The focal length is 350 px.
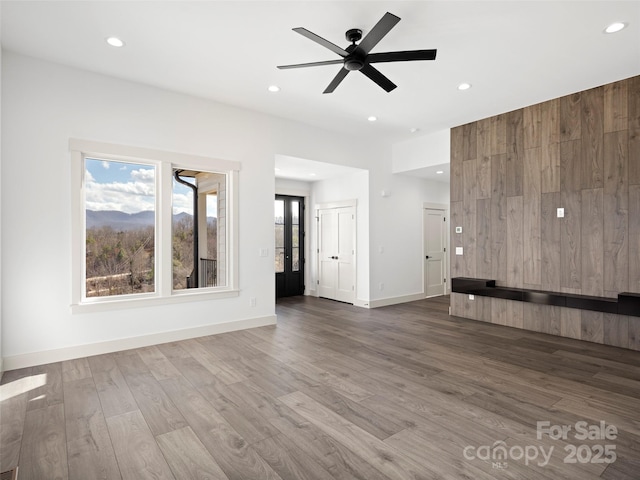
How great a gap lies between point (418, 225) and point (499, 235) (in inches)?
93.3

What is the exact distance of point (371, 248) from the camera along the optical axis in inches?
268

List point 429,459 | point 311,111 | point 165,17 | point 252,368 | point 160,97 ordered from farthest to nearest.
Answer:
point 311,111, point 160,97, point 252,368, point 165,17, point 429,459

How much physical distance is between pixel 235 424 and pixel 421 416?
1.35 m

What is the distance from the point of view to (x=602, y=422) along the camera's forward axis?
8.17ft

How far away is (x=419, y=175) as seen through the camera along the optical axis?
24.5ft

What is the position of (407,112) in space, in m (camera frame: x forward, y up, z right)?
(5.32, 1.93, 1.33)

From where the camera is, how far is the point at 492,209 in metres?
5.52

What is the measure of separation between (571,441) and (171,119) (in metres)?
5.06

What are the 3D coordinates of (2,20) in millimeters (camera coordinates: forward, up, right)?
(3064, 1920, -2777)

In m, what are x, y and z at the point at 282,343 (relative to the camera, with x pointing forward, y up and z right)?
(4.40, -1.30, -0.47)

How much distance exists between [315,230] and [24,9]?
5.93 meters

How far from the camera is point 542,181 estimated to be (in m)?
4.96

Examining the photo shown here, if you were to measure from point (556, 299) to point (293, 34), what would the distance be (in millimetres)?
4544

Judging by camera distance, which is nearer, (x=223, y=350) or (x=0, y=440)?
(x=0, y=440)

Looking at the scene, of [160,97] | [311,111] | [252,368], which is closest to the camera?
[252,368]

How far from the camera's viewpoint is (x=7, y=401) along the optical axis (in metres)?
2.85

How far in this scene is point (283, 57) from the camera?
145 inches

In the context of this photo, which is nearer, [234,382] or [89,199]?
[234,382]

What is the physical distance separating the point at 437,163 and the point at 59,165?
5652 mm

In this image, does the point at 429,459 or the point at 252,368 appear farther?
the point at 252,368

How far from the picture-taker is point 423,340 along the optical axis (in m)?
4.55

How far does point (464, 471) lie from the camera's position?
6.46 ft
